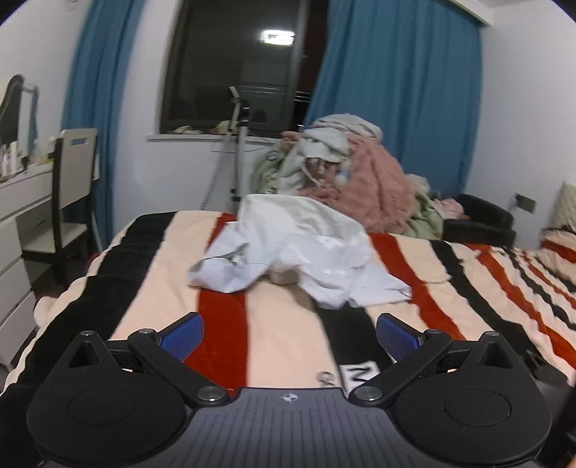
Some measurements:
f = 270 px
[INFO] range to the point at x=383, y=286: 474 millimetres
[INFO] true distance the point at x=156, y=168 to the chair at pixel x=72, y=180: 738 millimetres
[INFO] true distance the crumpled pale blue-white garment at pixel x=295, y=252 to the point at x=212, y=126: 1522 millimetres
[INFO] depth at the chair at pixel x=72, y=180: 887 millimetres
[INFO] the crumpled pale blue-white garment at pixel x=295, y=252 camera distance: 461 millimetres
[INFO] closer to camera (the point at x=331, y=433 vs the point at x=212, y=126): The point at x=331, y=433
